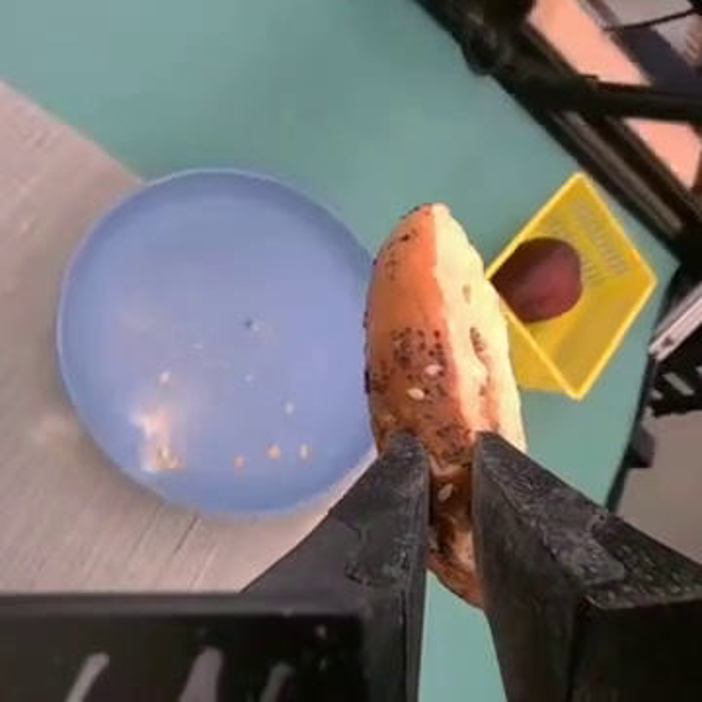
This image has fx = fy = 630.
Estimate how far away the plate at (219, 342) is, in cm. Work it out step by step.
Real size ≈ 19.2 cm
Edge pixels: (212, 170), (215, 509)
Size in pixels = √((215 - 212)² + (509 - 170)²) = 339 px
Distance = focal length · real size / size in pixels = 630 · 19.2 / 339 = 35.7 cm
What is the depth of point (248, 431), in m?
0.370
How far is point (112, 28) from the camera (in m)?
0.384
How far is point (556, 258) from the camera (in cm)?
45.9
